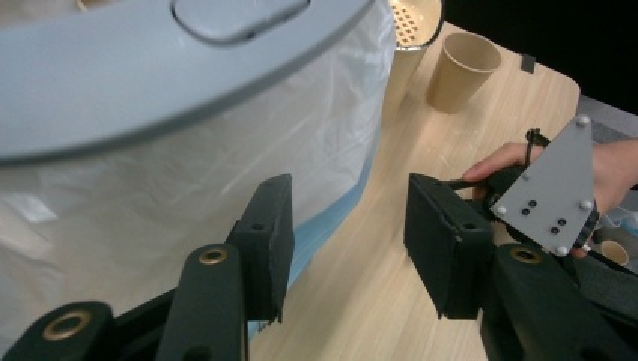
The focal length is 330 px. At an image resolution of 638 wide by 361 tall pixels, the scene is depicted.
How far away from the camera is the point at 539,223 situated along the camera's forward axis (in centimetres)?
22.4

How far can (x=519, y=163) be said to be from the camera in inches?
10.73

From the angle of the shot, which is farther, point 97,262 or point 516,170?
point 516,170

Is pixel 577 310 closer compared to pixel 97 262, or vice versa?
pixel 577 310

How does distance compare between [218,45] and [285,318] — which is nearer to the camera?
[218,45]

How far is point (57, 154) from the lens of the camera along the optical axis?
6.6cm

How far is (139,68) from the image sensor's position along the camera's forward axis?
76mm

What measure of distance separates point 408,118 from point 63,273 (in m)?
0.402

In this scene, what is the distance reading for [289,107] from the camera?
4.07 inches

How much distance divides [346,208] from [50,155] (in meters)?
0.114

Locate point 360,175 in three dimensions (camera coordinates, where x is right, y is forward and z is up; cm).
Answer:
(1.9, 15.0, 0.3)

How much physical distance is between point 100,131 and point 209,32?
1.46 inches

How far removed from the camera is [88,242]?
0.081 m

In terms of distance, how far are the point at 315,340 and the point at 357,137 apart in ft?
0.679

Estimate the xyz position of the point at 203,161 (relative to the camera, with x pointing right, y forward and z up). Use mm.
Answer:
(-32, 90, 5)

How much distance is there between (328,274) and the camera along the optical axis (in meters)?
0.306

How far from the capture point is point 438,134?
41.7 cm
